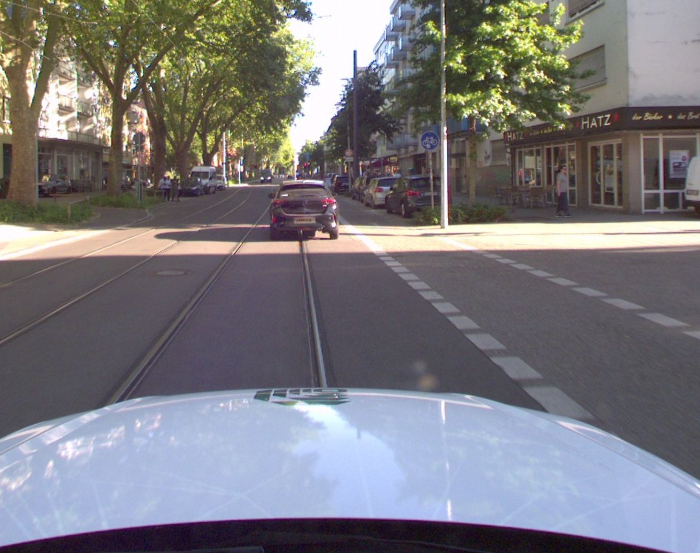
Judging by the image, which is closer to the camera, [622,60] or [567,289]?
[567,289]

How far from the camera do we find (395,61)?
5422cm

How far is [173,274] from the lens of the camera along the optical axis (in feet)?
29.6

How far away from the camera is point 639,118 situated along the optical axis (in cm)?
1805

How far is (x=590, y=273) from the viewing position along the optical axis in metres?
8.75

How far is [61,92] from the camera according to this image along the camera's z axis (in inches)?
1947

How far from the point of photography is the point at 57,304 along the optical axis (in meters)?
6.97

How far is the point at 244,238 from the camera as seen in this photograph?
13949mm

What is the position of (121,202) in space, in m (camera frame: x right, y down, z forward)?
(-11.76, -3.71, 27.85)

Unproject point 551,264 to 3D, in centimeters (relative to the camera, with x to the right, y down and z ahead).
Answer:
(323, -26, 979)

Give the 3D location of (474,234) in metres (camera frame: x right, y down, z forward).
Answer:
(3.16, -1.15, 15.17)

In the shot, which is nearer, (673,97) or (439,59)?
(439,59)

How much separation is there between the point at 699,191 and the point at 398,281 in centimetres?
1370

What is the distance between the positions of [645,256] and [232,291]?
7242 millimetres

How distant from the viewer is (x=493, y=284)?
7966mm

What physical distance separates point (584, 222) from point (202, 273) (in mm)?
12029

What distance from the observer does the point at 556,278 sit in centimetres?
837

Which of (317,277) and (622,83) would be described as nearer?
(317,277)

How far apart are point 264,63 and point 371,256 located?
2488cm

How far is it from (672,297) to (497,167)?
24.5m

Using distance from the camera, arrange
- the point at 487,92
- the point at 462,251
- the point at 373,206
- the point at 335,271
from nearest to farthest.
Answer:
the point at 335,271, the point at 462,251, the point at 487,92, the point at 373,206

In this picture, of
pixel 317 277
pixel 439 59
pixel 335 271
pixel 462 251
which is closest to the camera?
pixel 317 277

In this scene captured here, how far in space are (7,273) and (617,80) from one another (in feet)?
61.5
